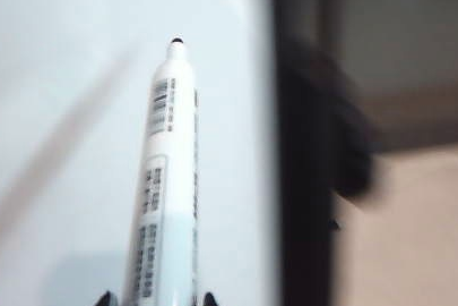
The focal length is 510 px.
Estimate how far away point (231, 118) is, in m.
0.25
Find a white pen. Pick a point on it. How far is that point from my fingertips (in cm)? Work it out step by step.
Where the fingertips would meet: pixel (159, 304), depth ≈ 9.6 cm
White pen: pixel (160, 295), depth ≈ 9.5 cm
Forward = object depth − fingertip depth = 9.5 − 9.6 = -0.1 cm
Right of the fingertips ≈ 0.0 cm
Down from the fingertips ≈ -0.2 cm
Total distance = √(forward² + right² + down²) = √((-0.1)² + 0.0² + (-0.2)²) = 0.2 cm
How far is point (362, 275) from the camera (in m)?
1.63
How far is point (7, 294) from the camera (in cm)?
28.0
